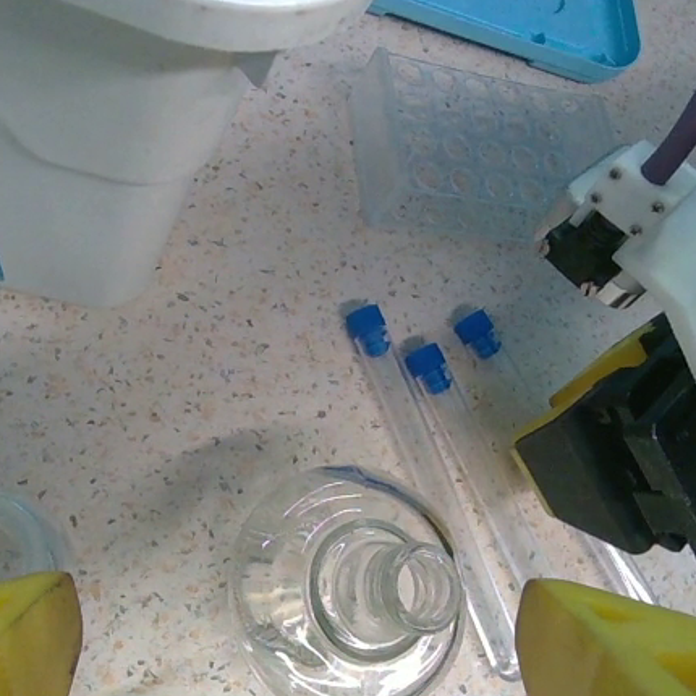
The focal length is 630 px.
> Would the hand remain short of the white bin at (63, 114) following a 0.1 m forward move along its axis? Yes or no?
No.
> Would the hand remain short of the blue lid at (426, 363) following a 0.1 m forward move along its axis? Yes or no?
Yes.
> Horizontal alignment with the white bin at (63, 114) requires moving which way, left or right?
From what I can see, left.
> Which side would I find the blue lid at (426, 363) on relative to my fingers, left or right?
It's right for the blue lid at (426, 363).
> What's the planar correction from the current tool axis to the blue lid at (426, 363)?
You'd move 0.055 m right and 0.044 m down.
